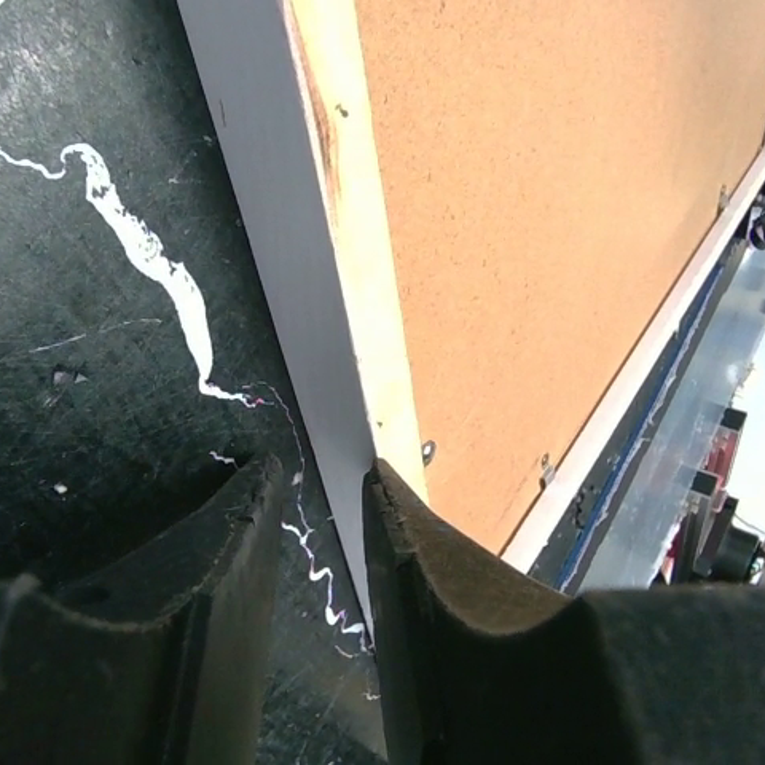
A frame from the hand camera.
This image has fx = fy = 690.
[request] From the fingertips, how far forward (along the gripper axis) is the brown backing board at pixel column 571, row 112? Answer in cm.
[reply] Estimated 10.9 cm.
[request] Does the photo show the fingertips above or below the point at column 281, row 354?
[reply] In the photo, the fingertips are below the point at column 281, row 354.
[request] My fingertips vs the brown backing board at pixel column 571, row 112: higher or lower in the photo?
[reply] The fingertips are lower in the photo.
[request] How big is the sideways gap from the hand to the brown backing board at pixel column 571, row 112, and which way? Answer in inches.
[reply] Best guess: 2.9 in to the right.
